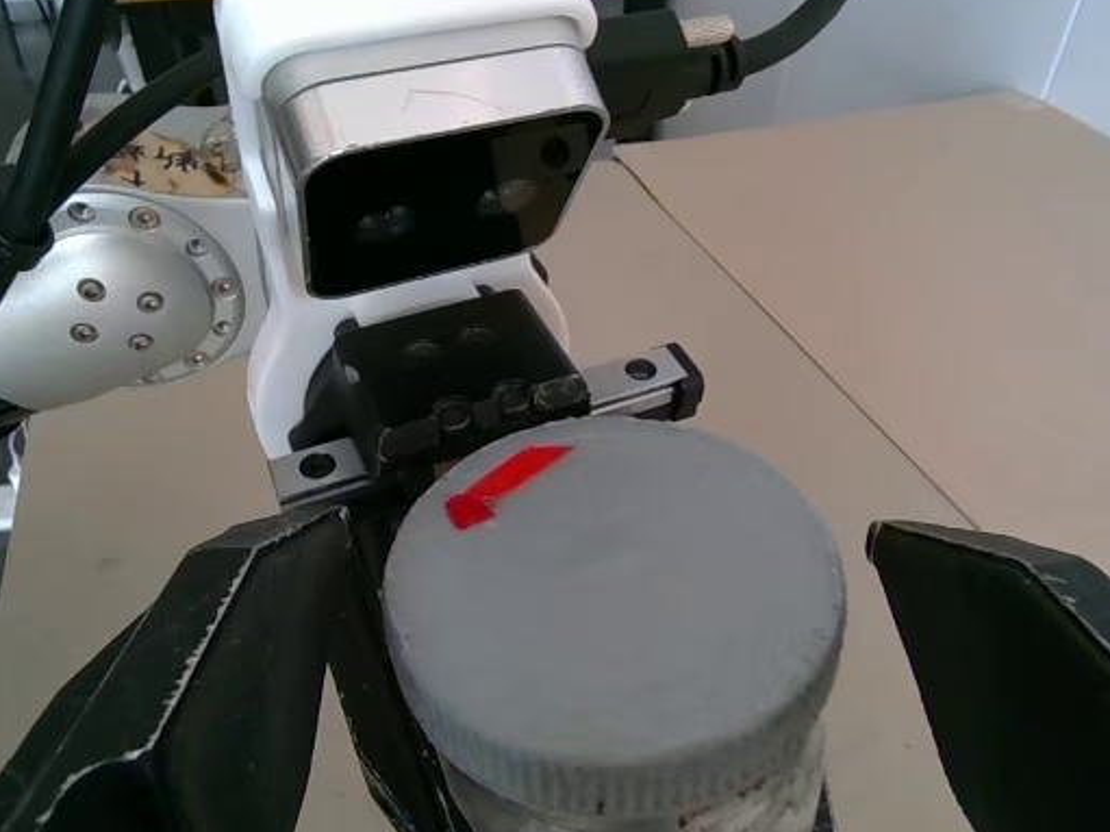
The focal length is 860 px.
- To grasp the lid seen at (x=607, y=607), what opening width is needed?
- Around 0.046 m.
